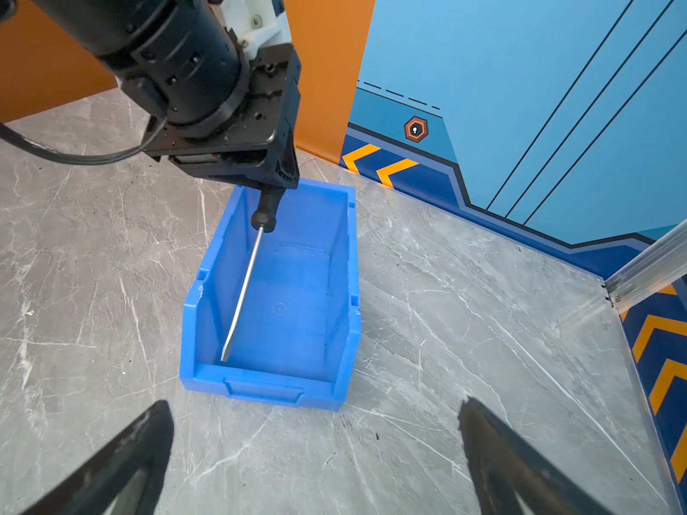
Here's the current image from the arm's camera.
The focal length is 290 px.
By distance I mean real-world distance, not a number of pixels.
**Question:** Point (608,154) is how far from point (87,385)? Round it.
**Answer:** about 76 cm

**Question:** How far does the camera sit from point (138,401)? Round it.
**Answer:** about 28 cm

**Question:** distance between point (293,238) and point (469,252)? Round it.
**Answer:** about 32 cm

